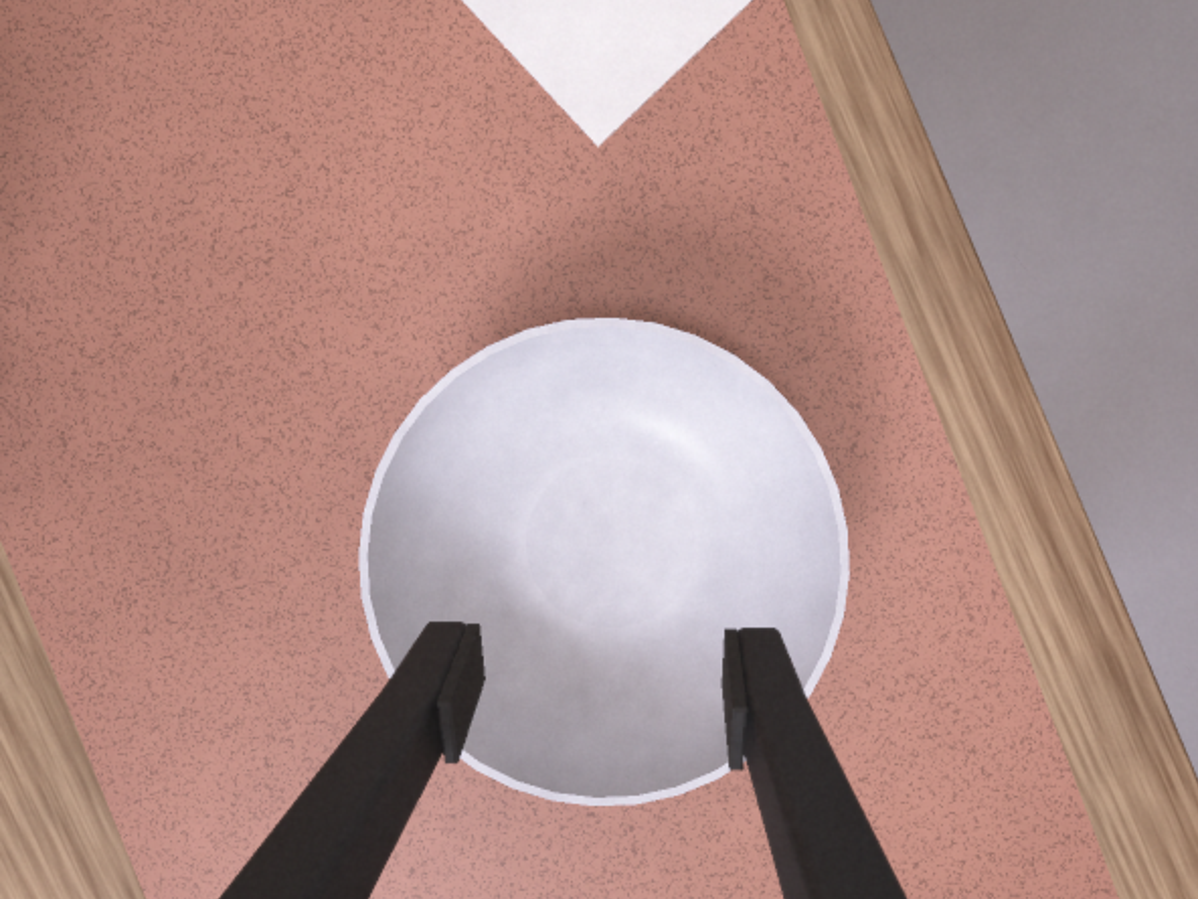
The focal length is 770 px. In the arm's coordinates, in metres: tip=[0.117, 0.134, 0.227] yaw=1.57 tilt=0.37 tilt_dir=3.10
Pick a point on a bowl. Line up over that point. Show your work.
Bowl: at (604, 549)
Spot straight below the gripper: (633, 514)
Error right in the picture ≈ -0.011 m
Error up in the picture ≈ -0.014 m
Picture right, in the arm's axes = (cos(yaw), sin(yaw)) = (cos(1.57), sin(1.57)) = (0.001, 1.000)
Picture up, in the arm's axes = (-sin(yaw), cos(yaw)) = (-1.000, 0.001)
Move = error right * picture right + error up * picture up = -0.011 * (0.001, 1.000) + (-0.014) * (-1.000, 0.001) = (0.014, -0.011) m
New position = tip + move = (0.117, 0.134) + (0.014, -0.011) = (0.131, 0.123) m
Distance to move = sqrt(0.014^2 + (-0.011)^2) = 0.018 m
Lined up already (within 0.02 m)? 0.018 < 0.02, so yes
